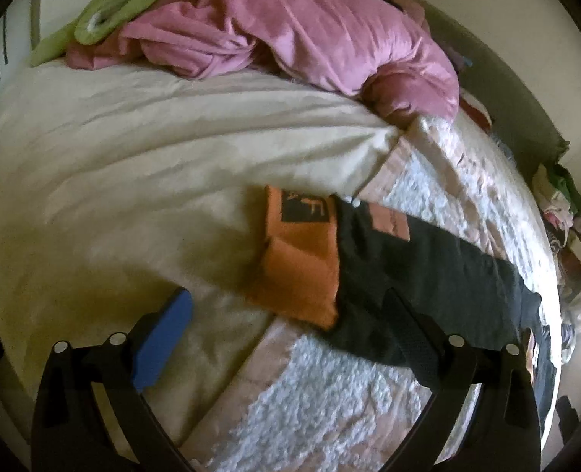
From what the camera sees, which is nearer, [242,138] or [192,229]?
[192,229]

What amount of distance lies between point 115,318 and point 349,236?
0.145 m

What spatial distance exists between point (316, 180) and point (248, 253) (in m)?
0.086

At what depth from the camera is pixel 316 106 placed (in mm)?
251

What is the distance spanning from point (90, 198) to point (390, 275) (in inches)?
8.00

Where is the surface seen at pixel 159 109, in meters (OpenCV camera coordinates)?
(-0.120, -0.115, 0.170)

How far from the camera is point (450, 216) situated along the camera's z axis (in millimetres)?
228

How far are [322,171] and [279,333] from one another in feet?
0.428

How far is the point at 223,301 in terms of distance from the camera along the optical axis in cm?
11.3

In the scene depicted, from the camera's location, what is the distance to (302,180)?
17.6 cm

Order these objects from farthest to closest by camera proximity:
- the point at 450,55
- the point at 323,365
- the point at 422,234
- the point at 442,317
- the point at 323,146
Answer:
the point at 450,55 → the point at 323,146 → the point at 422,234 → the point at 442,317 → the point at 323,365

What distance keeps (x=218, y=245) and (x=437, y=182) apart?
0.905ft

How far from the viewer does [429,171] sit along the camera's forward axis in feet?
0.873

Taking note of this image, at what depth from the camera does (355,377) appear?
11.3cm

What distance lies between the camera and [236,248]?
0.130m

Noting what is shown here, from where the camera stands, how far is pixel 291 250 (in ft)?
0.411

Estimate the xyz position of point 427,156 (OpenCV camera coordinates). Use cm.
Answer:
(20.0, -11.3, 28.5)

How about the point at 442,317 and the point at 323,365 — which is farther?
the point at 442,317

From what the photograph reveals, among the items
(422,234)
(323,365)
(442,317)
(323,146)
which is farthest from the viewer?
(323,146)

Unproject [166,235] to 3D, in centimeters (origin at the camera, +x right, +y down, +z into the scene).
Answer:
(-6.8, 0.0, 11.7)

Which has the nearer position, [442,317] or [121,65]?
[442,317]

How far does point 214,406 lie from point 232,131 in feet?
0.630

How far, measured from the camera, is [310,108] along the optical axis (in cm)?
24.1
